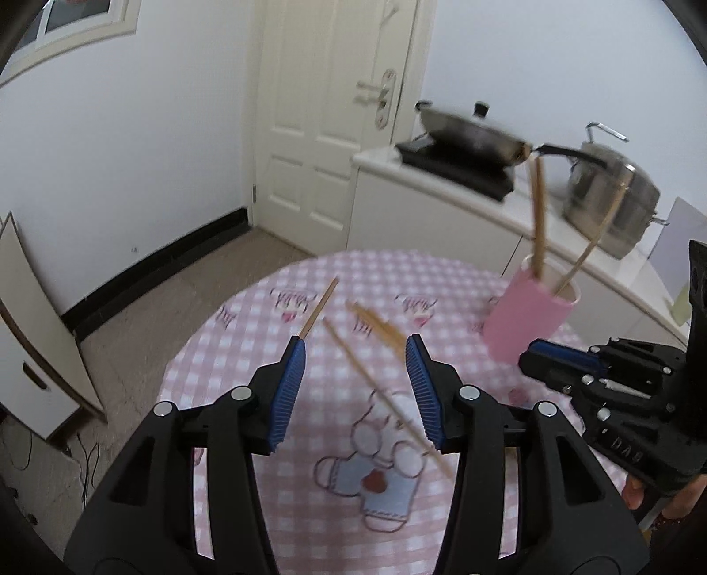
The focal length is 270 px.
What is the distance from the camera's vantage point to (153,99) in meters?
0.79

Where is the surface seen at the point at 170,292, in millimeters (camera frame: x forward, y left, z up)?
(1161, 943, -98)

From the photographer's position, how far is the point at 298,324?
0.941ft

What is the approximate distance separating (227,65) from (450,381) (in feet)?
5.30

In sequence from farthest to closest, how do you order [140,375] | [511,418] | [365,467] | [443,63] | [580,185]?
[140,375] → [443,63] → [580,185] → [365,467] → [511,418]

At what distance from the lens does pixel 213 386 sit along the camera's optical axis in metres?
0.21

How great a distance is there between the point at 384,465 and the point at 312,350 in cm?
13.2

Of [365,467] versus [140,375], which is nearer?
[365,467]

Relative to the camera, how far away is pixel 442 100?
0.81 m

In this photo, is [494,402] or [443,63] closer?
[494,402]

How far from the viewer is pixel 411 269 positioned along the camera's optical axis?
15.45 inches

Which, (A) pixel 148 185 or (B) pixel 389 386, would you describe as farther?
(A) pixel 148 185

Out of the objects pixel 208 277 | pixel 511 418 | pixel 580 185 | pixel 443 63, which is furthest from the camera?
pixel 208 277

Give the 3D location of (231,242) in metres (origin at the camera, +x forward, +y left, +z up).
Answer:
(1.549, 0.760, 0.188)

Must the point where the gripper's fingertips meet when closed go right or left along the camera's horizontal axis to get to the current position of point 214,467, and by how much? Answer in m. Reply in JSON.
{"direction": "left", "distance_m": 0.033}

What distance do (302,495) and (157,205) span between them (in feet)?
4.80

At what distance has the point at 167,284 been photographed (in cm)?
119.6

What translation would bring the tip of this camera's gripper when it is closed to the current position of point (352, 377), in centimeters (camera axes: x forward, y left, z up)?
(11.6, 0.3, -6.5)

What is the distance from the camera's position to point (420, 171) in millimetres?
569

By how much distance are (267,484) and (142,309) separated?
1.32m

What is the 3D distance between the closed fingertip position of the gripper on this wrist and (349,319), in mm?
175

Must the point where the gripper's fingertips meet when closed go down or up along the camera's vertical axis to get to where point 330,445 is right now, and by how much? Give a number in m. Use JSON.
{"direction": "down", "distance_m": 0.106}

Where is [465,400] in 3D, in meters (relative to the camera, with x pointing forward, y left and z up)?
(0.072, -0.033, -0.038)

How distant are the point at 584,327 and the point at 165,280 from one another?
171.8 cm

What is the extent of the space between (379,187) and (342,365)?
1.413ft

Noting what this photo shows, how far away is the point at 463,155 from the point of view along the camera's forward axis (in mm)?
578

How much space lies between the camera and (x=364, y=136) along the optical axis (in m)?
1.04
